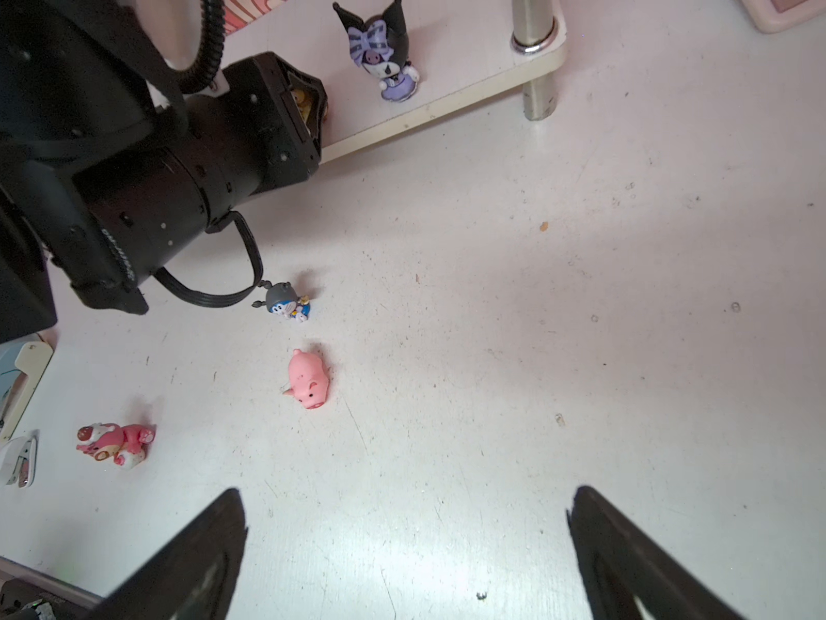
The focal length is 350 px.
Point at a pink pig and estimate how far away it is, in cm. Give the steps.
Position in the image: (306, 373)
Endpoints: (289, 377), (328, 382)
Apparent size = √((328 - 289)² + (382 - 377)²) = 39 px
True size ≈ 3.5 cm
Distance = focal length · true size / apparent size = 350 · 3.5 / 39 = 31.4 cm
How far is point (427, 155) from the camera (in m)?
0.342
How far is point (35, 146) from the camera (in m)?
0.128
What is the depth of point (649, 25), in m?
0.285
